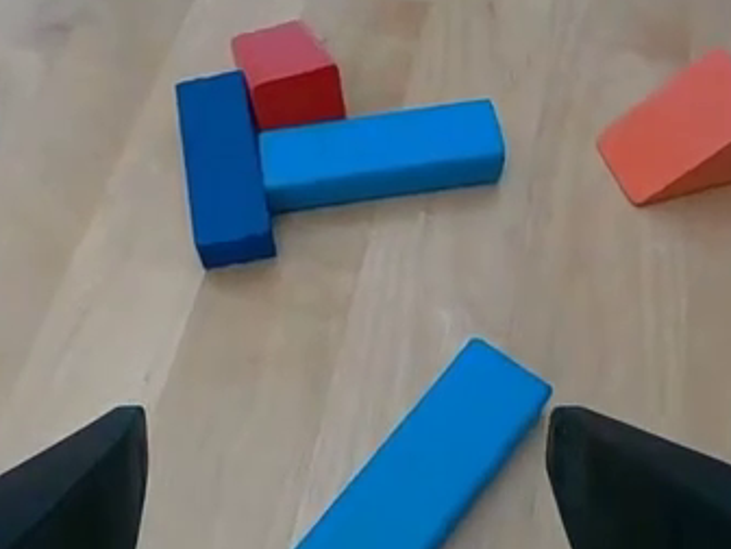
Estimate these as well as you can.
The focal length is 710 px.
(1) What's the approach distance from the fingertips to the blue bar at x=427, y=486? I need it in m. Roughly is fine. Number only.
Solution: 0.05
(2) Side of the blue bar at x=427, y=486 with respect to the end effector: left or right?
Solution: right
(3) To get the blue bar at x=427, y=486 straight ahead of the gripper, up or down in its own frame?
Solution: down
